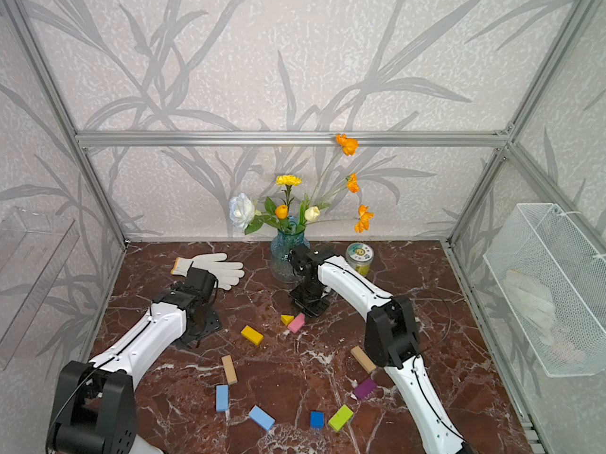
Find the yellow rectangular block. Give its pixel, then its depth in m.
(253, 336), 0.987 m
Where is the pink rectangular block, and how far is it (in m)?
(298, 323), 1.009 m
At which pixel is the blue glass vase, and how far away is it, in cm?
(282, 243), 103.2 cm
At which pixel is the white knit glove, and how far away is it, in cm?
(228, 274), 115.1 cm
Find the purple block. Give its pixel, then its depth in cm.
(364, 389), 89.0 cm
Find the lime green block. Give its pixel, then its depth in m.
(343, 414), 0.848 m
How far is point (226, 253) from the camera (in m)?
1.20
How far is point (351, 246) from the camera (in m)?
1.10
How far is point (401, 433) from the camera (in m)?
0.83
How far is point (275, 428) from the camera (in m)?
0.83
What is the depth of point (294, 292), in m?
0.96
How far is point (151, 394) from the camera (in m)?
0.90
